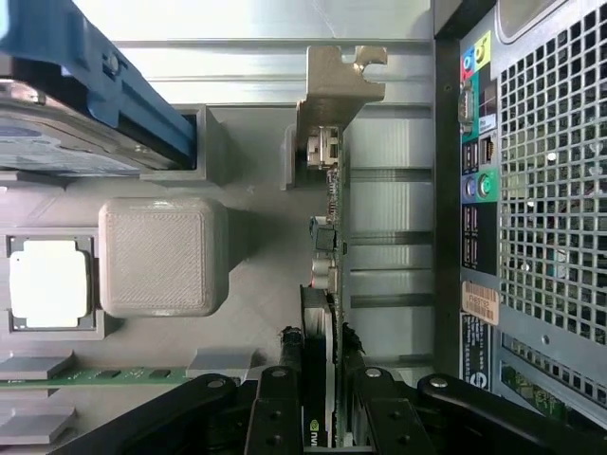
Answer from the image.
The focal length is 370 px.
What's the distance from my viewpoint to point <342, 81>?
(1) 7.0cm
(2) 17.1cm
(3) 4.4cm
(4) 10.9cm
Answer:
4
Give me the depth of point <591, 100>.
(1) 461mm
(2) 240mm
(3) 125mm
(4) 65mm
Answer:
3
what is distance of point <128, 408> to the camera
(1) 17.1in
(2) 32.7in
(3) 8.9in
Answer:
3
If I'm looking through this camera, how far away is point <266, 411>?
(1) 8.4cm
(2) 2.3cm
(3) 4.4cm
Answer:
1
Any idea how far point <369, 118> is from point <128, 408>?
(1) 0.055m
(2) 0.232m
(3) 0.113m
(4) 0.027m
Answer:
2
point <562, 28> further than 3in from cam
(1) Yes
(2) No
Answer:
1
